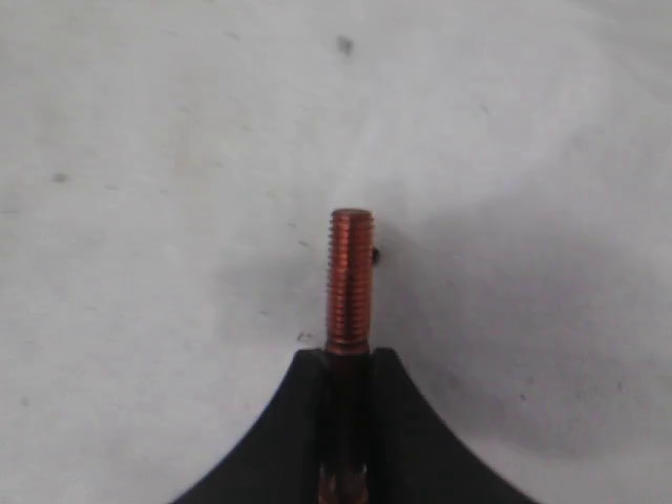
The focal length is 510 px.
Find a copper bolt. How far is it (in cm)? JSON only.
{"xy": [349, 273], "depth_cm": 10.0}
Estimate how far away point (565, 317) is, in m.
0.125
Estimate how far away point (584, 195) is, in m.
0.116
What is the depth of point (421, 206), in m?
0.120
